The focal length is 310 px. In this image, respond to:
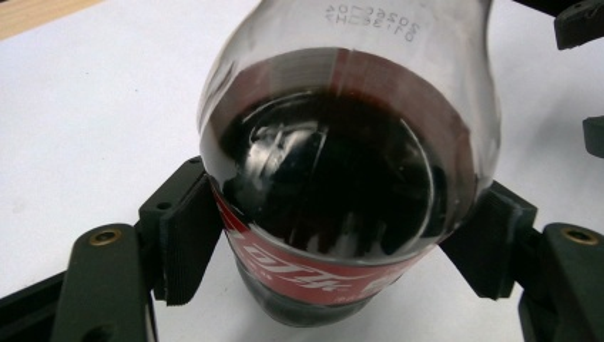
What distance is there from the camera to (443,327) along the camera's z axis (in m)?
0.139

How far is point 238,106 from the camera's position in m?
0.072

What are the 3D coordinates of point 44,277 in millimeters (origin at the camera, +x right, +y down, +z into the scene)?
(-117, 48, 140)

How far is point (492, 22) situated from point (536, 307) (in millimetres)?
300

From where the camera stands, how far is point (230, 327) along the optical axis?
0.133 m

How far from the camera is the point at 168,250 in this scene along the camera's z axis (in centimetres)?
7.3

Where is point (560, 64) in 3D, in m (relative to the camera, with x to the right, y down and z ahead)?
(0.215, -0.089, 0.256)

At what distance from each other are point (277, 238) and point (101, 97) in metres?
0.194

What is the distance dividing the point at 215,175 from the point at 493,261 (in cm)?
7.4

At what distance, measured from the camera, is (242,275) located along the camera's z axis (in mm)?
141

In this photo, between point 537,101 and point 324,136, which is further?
point 537,101

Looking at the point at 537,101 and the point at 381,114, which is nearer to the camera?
the point at 381,114

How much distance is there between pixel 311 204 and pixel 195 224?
3.5 cm

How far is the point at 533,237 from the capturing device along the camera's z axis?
0.244 ft

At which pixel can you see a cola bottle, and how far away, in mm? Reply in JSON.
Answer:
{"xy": [335, 177], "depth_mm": 64}

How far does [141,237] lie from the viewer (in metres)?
0.074

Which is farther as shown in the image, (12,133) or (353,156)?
(12,133)

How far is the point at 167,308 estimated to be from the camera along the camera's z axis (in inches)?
5.33
